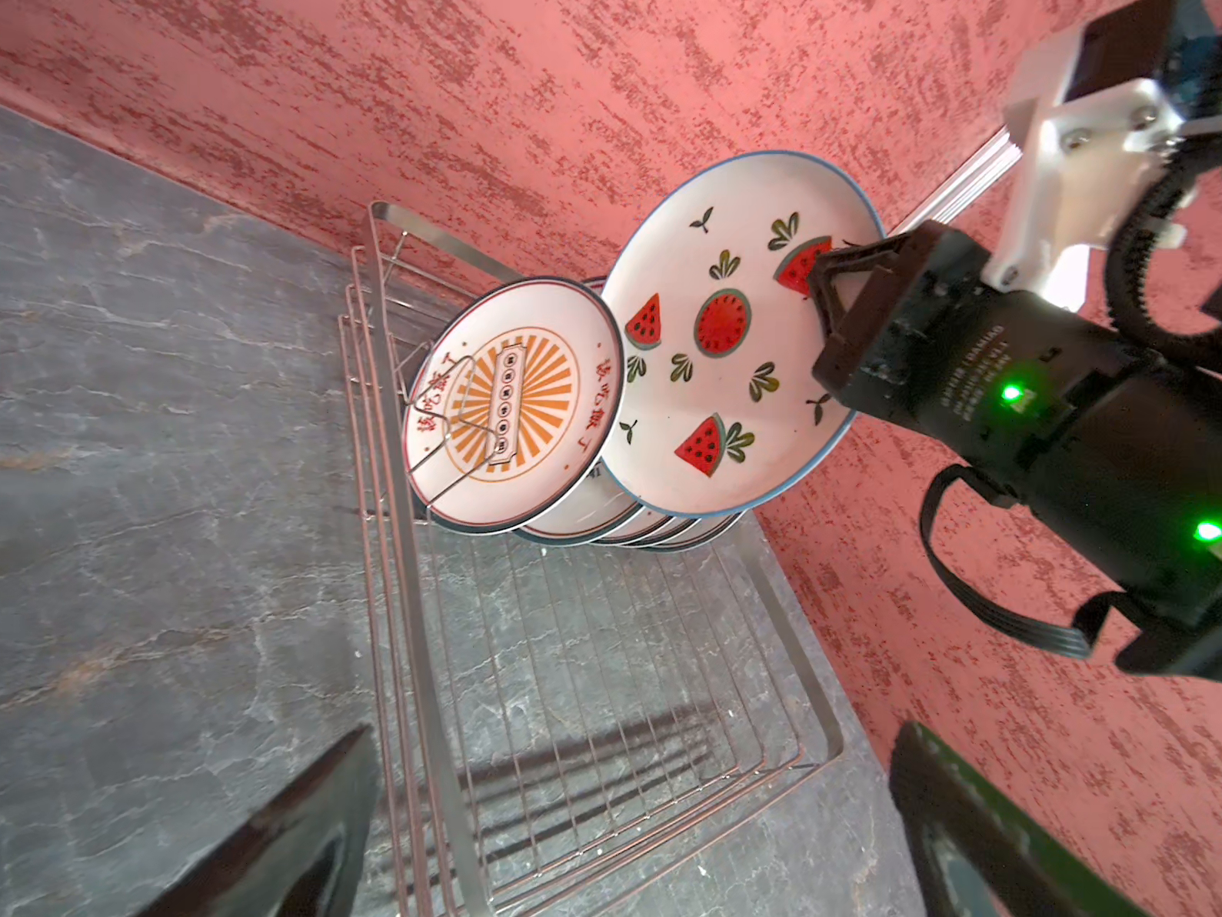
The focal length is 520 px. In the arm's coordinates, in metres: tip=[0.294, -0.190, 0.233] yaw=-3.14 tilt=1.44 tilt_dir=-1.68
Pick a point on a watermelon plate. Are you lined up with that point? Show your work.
Watermelon plate: pixel (708, 383)
Going straight down, the gripper lands: below the image
Error right in the image ~ 0.076 m
Error up in the image ~ 0.240 m
Image right, in the arm's axes = (cos(yaw), sin(yaw)) = (cos(-3.14), sin(-3.14)) = (-1.000, -0.002)
Image up, in the arm's axes = (-sin(yaw), cos(yaw)) = (0.002, -1.000)
Move = error right * image right + error up * image up = 0.076 * (-1.000, -0.002) + 0.240 * (0.002, -1.000) = (-0.076, -0.240) m
New position = tip + move = (0.294, -0.190) + (-0.076, -0.240) = (0.218, -0.430) m
Length of the move = sqrt((-0.076)**2 + (-0.240)**2) = 0.252 m
Lined up (within 0.02 m)? 0.252 >= 0.02, so no
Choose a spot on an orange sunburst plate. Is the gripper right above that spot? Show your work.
Orange sunburst plate: pixel (511, 401)
Going straight down, the gripper lands: below the image
Error right in the image ~ -0.003 m
Error up in the image ~ 0.270 m
Image right, in the arm's axes = (cos(yaw), sin(yaw)) = (cos(-3.14), sin(-3.14)) = (-1.000, -0.002)
Image up, in the arm's axes = (-sin(yaw), cos(yaw)) = (0.002, -1.000)
Move = error right * image right + error up * image up = -0.003 * (-1.000, -0.002) + 0.270 * (0.002, -1.000) = (0.004, -0.270) m
New position = tip + move = (0.294, -0.190) + (0.004, -0.270) = (0.298, -0.460) m
Length of the move = sqrt(0.004**2 + (-0.270)**2) = 0.270 m
Lined up (within 0.02 m)? 0.270 >= 0.02, so no
